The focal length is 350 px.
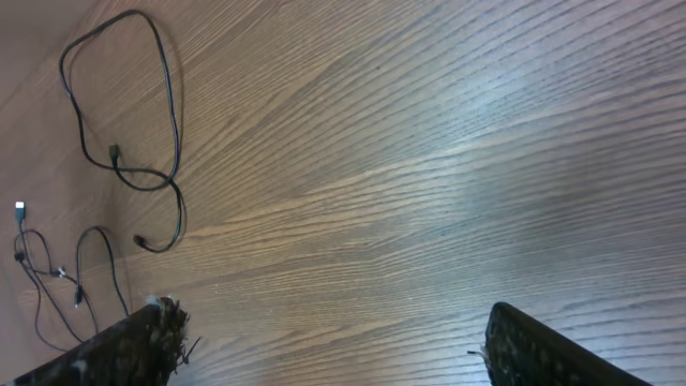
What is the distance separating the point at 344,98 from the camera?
1.199ft

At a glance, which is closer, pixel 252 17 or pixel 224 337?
pixel 252 17

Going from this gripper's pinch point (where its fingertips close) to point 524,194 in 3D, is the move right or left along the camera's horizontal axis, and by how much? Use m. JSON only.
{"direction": "right", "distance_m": 0.162}

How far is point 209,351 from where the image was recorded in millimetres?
538

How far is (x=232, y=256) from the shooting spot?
480 mm

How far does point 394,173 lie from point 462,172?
66 millimetres

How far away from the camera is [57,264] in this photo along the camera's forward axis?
71.8 cm

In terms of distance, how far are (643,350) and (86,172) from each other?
788 millimetres

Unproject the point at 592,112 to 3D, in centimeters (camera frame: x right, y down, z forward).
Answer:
(19.9, -6.3, 27.2)

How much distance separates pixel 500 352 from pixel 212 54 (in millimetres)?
455

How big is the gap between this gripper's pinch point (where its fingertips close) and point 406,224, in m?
0.27

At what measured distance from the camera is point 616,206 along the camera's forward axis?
275 mm

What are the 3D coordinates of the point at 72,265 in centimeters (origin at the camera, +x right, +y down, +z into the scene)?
(-53.6, 14.8, 69.0)

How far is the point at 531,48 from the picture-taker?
283mm

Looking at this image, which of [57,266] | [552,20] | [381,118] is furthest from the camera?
[57,266]

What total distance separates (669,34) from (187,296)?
620 millimetres

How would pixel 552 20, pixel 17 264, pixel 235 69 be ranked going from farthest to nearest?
pixel 17 264 > pixel 235 69 > pixel 552 20

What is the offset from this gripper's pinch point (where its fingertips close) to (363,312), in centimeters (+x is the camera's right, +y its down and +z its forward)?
(2.8, 10.4, 30.4)

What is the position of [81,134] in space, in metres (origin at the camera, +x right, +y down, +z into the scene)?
(-0.447, -0.099, 0.598)

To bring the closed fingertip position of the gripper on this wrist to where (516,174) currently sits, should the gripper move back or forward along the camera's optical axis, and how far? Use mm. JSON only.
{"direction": "forward", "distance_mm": 209}

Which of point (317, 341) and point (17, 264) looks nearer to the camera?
point (317, 341)

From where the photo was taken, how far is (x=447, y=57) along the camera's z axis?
313 millimetres

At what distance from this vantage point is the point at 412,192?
0.35 metres

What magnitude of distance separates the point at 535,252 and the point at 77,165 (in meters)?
0.72

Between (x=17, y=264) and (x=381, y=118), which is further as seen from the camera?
(x=17, y=264)

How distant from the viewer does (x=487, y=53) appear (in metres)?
0.30

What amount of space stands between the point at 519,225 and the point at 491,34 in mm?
168
